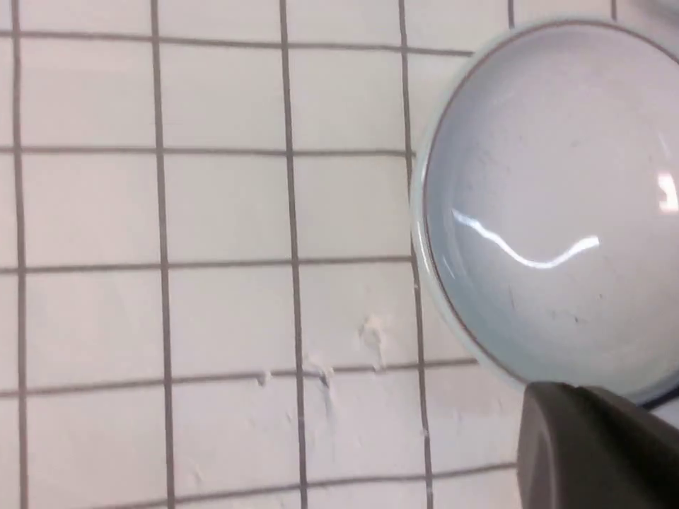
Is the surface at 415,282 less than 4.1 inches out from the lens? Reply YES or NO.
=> NO
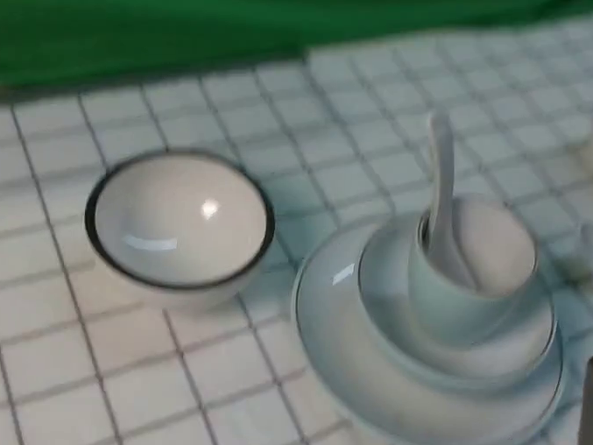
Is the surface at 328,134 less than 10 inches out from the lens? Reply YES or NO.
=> NO
